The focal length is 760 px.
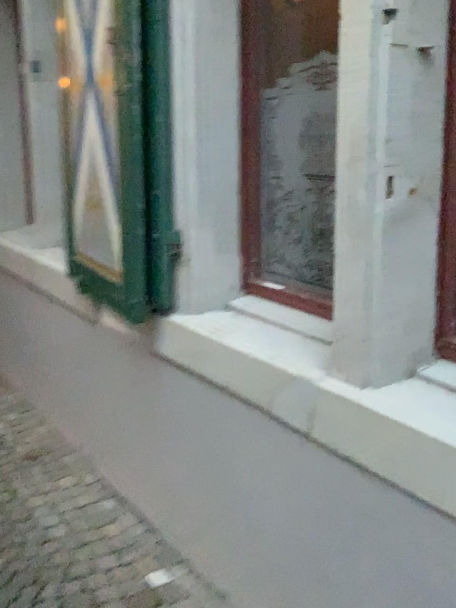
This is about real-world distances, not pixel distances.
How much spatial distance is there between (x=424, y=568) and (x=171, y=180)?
1.28 metres

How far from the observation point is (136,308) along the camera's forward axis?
93.1 inches

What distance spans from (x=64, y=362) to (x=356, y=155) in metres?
2.01

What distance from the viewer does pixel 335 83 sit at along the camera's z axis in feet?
5.21

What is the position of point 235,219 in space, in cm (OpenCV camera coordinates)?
(2, -27, 239)

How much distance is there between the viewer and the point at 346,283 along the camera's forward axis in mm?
1650

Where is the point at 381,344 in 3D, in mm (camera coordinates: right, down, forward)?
(335, 86, 1659)

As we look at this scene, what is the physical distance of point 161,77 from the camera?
2.18 metres

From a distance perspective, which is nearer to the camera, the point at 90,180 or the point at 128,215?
the point at 128,215

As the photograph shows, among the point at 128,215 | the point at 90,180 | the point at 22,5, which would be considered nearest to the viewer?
the point at 128,215

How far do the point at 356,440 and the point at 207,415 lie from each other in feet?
2.17

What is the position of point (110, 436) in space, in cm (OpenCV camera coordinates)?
(-43, 49, 287)

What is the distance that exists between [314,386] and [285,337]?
36cm

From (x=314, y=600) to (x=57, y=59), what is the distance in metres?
2.00

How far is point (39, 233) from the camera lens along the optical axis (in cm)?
388

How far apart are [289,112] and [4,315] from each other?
243 centimetres

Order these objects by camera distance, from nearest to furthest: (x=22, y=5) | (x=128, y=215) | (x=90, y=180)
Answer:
(x=128, y=215)
(x=90, y=180)
(x=22, y=5)

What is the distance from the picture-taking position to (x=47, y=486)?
307cm

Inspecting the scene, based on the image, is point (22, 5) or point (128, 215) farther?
point (22, 5)

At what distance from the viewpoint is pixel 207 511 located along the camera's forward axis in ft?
7.48

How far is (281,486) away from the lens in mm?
1913

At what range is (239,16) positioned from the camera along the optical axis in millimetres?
2256
